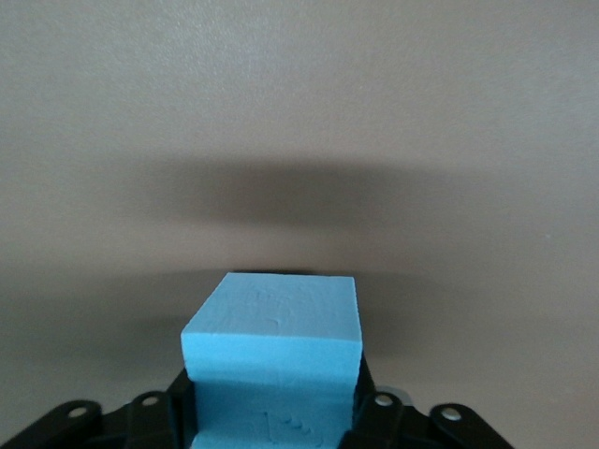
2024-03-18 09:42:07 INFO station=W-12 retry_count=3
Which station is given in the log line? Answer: The station given in the log line is W-12.
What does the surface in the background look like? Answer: A plain, smooth greyish-beige surface
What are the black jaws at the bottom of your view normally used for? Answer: They are normally used for gripping and holding objects.
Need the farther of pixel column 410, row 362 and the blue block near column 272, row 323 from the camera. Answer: pixel column 410, row 362
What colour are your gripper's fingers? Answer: Your gripper's fingers are black.
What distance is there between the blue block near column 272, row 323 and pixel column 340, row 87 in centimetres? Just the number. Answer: 10.3
